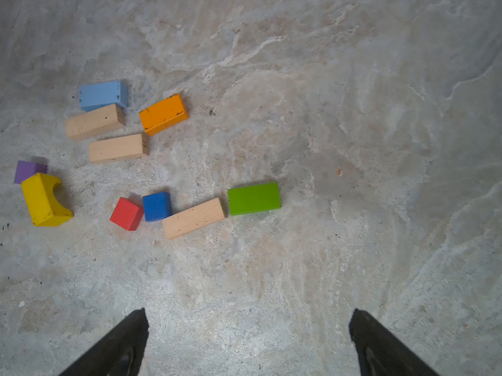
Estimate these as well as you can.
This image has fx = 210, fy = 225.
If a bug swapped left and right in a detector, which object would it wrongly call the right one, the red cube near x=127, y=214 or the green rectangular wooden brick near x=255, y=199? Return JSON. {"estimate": "the red cube"}
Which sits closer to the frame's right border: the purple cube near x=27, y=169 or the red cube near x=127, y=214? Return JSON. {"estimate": "the red cube"}
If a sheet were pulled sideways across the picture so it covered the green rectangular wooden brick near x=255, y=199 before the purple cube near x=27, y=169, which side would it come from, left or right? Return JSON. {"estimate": "right"}
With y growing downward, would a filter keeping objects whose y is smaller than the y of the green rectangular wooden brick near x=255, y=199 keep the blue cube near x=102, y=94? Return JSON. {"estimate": "yes"}
